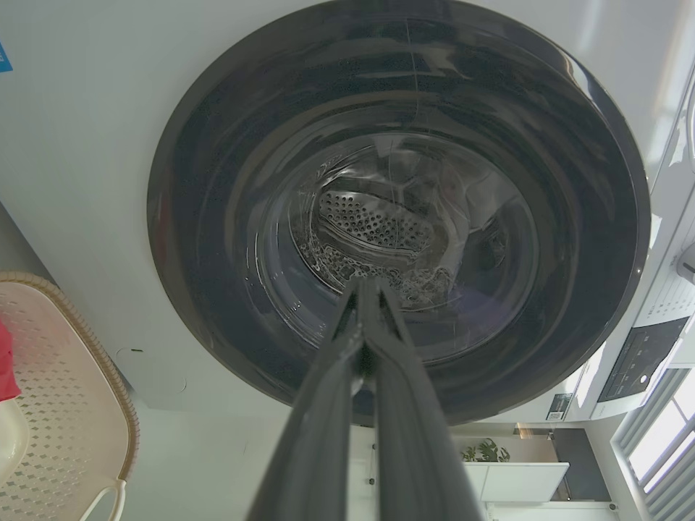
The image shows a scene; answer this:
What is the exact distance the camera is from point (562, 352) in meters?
0.359

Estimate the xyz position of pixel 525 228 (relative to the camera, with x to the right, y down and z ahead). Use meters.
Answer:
(0.171, -0.031, 0.330)

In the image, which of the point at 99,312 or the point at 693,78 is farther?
the point at 99,312

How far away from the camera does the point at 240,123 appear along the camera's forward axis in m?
0.302

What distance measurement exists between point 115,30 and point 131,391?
505mm

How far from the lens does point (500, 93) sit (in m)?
0.273

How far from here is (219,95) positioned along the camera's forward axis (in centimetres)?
29.5

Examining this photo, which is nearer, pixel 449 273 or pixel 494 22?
pixel 494 22

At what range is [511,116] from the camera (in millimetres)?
281

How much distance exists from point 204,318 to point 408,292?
0.240 m

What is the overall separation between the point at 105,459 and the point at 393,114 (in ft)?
1.745

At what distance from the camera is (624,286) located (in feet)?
1.052

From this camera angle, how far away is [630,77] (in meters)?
0.273

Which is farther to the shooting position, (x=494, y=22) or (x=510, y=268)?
(x=510, y=268)

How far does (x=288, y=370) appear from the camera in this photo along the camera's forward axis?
45.4 cm

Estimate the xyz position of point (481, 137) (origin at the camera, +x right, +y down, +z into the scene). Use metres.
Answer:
(0.112, -0.103, 0.293)

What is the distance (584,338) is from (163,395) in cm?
58.8

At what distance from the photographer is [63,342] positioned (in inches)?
14.90

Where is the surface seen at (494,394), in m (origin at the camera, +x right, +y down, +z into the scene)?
(0.183, 0.167, 0.419)

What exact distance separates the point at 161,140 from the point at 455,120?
259mm

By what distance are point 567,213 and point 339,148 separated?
21.5 cm
